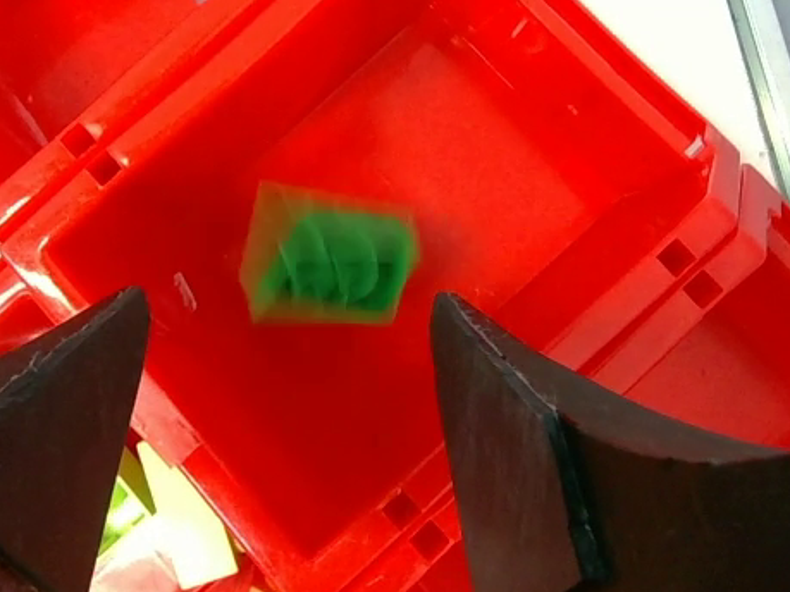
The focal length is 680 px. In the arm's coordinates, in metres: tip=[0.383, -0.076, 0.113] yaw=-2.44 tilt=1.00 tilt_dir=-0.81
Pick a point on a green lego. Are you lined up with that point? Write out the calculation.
Green lego: at (331, 257)
Going straight down, the gripper lands at: (314, 306)
Error right in the picture: about 0.006 m
Error up in the picture: about 0.015 m
Picture right, in the arm's axes = (cos(yaw), sin(yaw)) = (cos(-2.44), sin(-2.44)) = (-0.764, -0.645)
Picture up, in the arm's axes = (-sin(yaw), cos(yaw)) = (0.645, -0.764)
Move = error right * picture right + error up * picture up = 0.006 * (-0.764, -0.645) + 0.015 * (0.645, -0.764) = (0.005, -0.015) m
Goal = tip + move = (0.383, -0.076) + (0.005, -0.015) = (0.388, -0.091) m
Distance to move = sqrt(0.005^2 + (-0.015)^2) = 0.016 m
Lined up (within 0.02 m)? 0.016 < 0.02, so yes
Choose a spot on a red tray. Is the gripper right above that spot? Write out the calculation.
Red tray: at (262, 4)
Going straight down, the gripper lands at: (314, 306)
Error right in the picture: about -0.008 m
Error up in the picture: about 0.076 m
Picture right, in the arm's axes = (cos(yaw), sin(yaw)) = (cos(-2.44), sin(-2.44)) = (-0.764, -0.645)
Picture up, in the arm's axes = (-sin(yaw), cos(yaw)) = (0.645, -0.764)
Move = error right * picture right + error up * picture up = -0.008 * (-0.764, -0.645) + 0.076 * (0.645, -0.764) = (0.055, -0.053) m
Goal = tip + move = (0.383, -0.076) + (0.055, -0.053) = (0.438, -0.129) m
Distance to move = sqrt(0.055^2 + (-0.053)^2) = 0.076 m
Lined up (within 0.02 m)? 0.076 >= 0.02, so no
